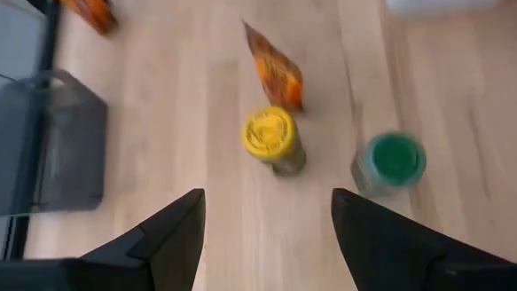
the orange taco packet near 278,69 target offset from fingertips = 3 cm to the right, 4 cm up and 20 cm forward
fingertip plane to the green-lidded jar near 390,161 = 11 cm
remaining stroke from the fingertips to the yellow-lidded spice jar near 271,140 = 14 cm
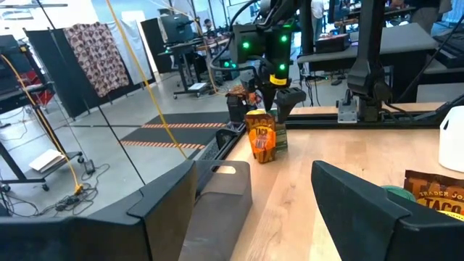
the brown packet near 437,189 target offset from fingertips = 24 cm to the right, 11 cm down and 15 cm forward
